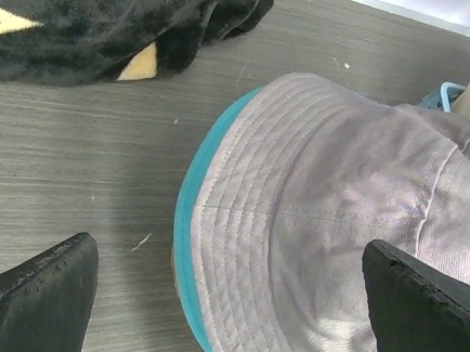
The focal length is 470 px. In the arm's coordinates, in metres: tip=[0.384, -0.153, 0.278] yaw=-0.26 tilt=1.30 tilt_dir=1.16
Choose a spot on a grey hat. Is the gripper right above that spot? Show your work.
Grey hat: at (328, 171)
Where the gripper would land: (73, 325)
Error right in the image ≈ 0.083 m
Error up in the image ≈ 0.064 m
Image right, in the arm's axes = (cos(yaw), sin(yaw)) = (cos(-0.26), sin(-0.26)) = (0.966, -0.257)
Image up, in the arm's axes = (-sin(yaw), cos(yaw)) = (0.257, 0.966)
Move = error right · image right + error up · image up = 0.083 · (0.966, -0.257) + 0.064 · (0.257, 0.966) = (0.097, 0.040) m
Goal = tip + move = (0.384, -0.153) + (0.097, 0.040) = (0.481, -0.113) m
Length of the move = √(0.097² + 0.040²) = 0.105 m
Lined up (within 0.02 m)? 0.105 ≥ 0.02, so no
